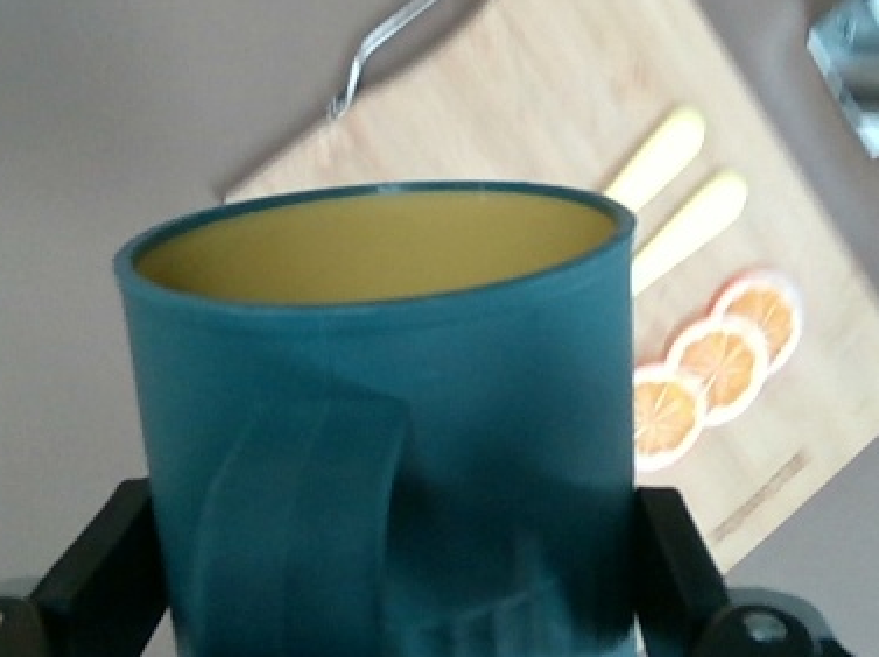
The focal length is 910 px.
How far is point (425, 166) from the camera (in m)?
0.42
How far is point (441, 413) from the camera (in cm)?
11.1
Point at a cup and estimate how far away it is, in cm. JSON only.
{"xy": [385, 371], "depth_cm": 10.9}
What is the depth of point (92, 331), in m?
0.41
